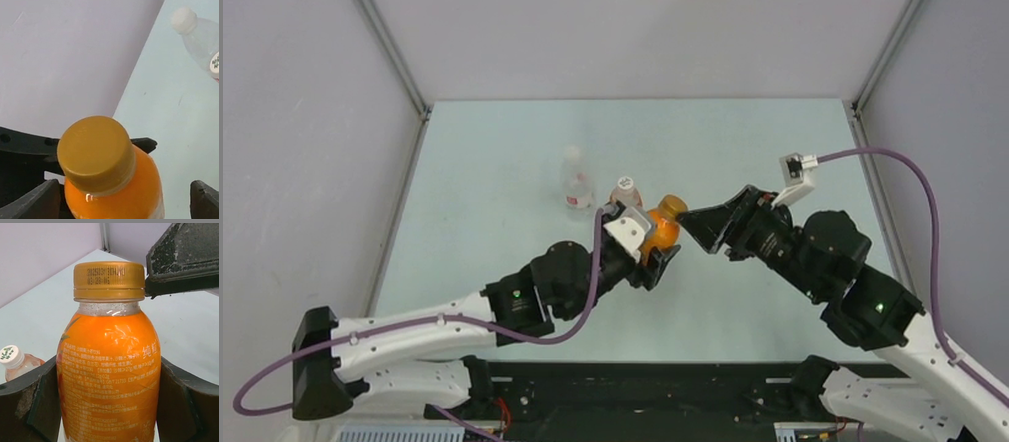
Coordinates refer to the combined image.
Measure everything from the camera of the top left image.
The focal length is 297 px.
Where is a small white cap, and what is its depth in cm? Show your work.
Pixel: (183, 20)
Opposite edges: (174, 11), (192, 29)
Span in the image = √((192 - 174)² + (29 - 11)²) = 25 px
True span ≈ 3.4 cm
Distance from the camera = focal length × true span / span in the image = 297 × 3.4 / 25 = 40.4 cm
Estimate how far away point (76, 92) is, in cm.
84.5
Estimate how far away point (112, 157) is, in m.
0.14
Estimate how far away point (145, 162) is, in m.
0.18
